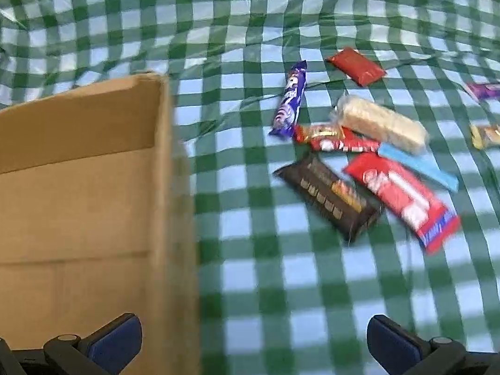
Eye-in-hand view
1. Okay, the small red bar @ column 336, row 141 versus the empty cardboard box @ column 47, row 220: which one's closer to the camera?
empty cardboard box
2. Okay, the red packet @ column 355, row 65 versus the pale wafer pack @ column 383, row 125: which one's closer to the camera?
pale wafer pack
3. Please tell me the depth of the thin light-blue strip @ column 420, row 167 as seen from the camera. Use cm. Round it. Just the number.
37
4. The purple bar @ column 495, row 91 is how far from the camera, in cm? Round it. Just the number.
42
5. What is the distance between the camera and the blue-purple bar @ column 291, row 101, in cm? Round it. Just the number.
39
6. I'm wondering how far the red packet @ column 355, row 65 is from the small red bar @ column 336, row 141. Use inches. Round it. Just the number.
6
